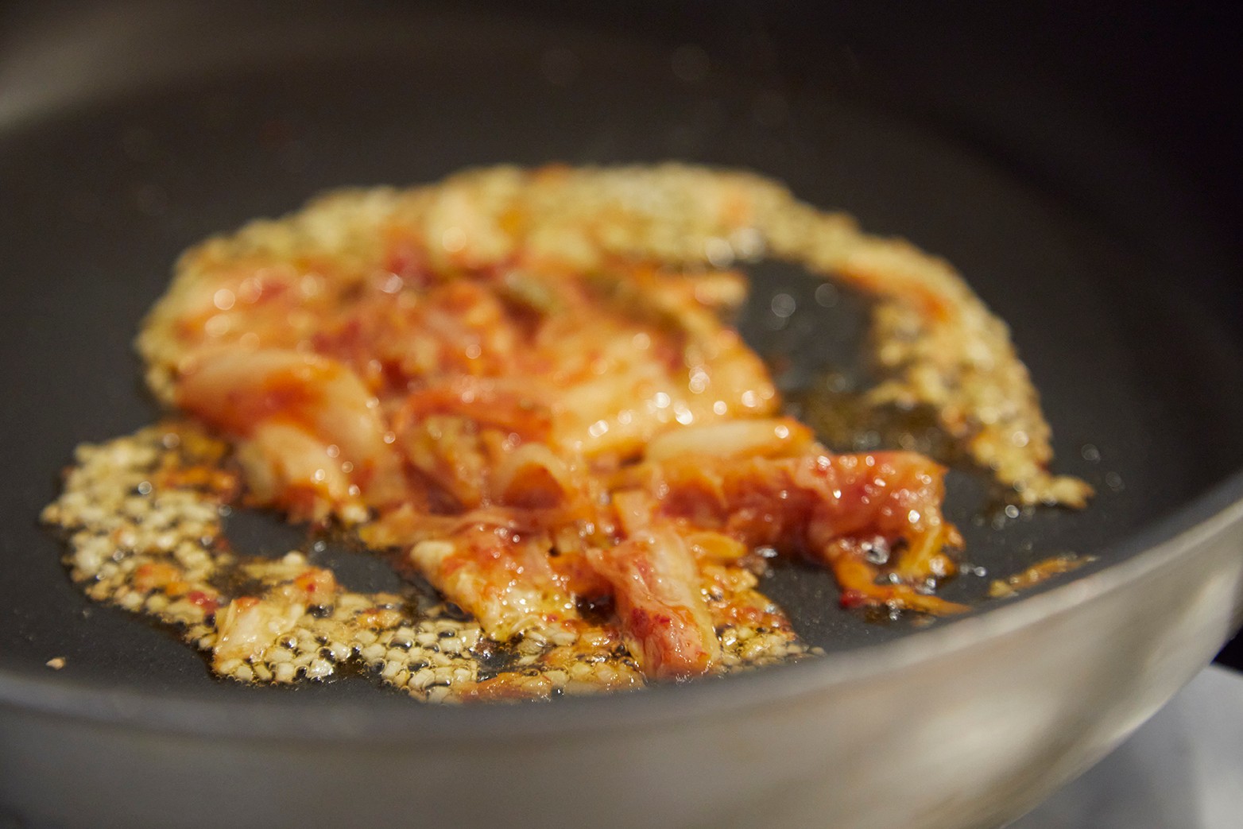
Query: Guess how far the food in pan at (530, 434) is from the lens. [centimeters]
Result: 26.8 centimeters
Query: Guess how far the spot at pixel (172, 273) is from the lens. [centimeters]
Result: 32.0 centimeters
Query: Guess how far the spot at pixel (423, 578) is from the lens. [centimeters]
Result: 25.4 centimeters
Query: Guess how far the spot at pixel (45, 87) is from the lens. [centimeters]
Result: 35.4 centimeters
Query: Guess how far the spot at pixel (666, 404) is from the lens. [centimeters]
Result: 28.0 centimeters
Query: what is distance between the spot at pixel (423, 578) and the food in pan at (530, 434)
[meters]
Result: 0.029 meters
